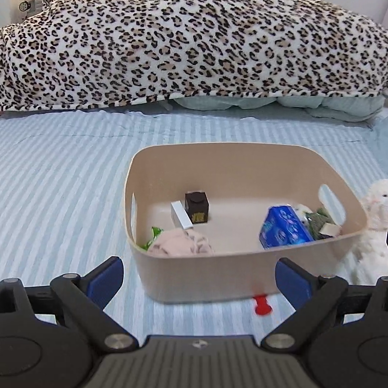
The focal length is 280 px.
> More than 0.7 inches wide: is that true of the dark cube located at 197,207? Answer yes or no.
yes
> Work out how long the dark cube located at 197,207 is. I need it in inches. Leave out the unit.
2.0
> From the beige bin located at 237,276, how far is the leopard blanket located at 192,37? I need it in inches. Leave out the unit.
21.7
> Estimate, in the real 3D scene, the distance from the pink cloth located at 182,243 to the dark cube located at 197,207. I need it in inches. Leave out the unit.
4.0
